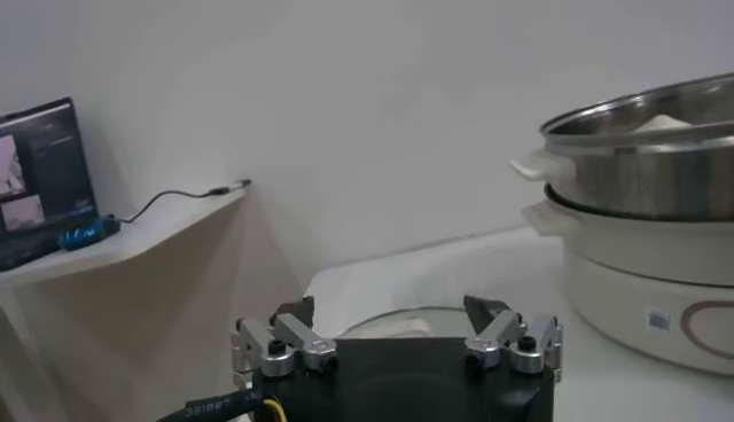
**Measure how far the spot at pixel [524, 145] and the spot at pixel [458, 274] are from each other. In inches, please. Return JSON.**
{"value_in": 11.0}

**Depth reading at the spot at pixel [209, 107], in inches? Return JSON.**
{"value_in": 29.2}

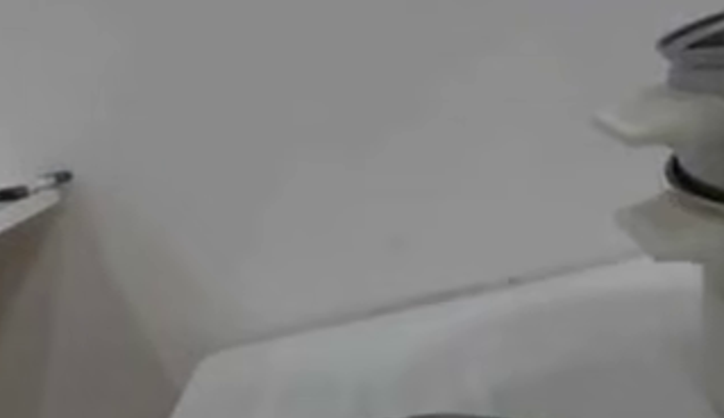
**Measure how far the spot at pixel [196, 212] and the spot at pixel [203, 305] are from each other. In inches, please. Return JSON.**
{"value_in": 4.0}

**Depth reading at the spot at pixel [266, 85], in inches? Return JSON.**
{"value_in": 28.7}

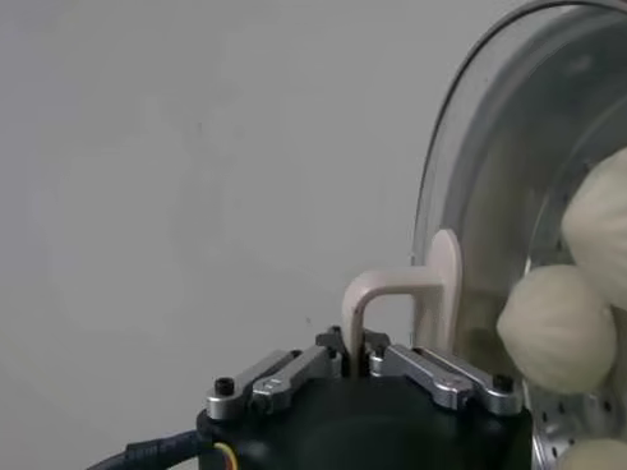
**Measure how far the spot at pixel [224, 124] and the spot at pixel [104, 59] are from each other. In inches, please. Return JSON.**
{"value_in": 6.3}

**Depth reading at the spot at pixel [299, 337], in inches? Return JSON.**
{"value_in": 20.8}

